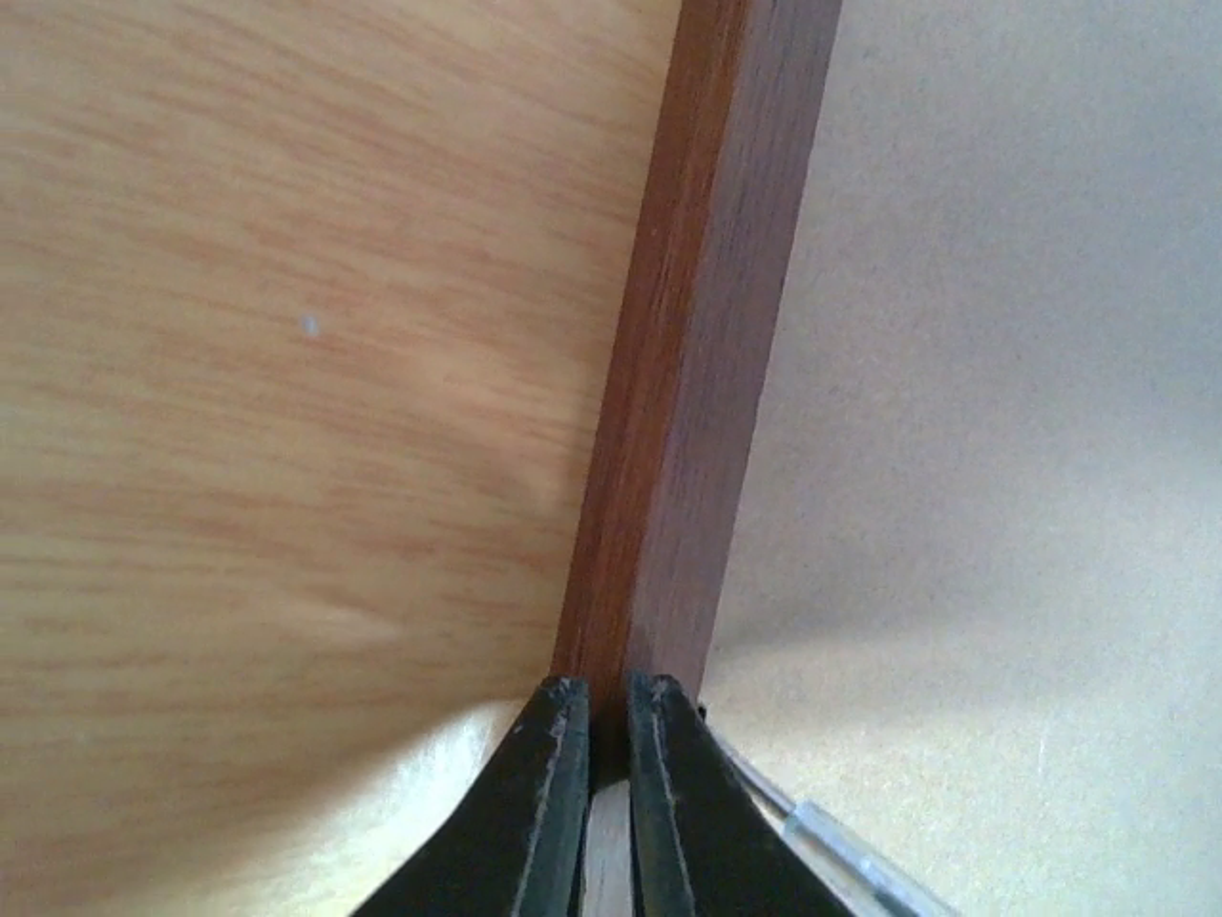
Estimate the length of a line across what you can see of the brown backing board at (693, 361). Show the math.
Physical size ~ 2.2 cm
Edges: (615, 346), (761, 375)
Size in pixels = sqrt((761 - 615)**2 + (375 - 346)**2) = 149 px
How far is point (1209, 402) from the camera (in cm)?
19.7
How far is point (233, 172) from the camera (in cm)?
7.7
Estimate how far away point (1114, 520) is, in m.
0.183
